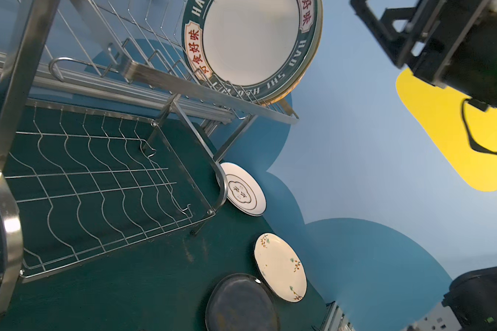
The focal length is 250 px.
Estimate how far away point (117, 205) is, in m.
0.447
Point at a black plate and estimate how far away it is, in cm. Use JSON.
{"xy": [242, 321], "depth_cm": 49.6}
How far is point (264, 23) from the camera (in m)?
0.355
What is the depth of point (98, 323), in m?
0.332
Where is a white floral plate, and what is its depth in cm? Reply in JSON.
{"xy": [279, 264], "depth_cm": 70.1}
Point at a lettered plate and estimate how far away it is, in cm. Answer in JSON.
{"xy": [252, 19], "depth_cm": 35.7}
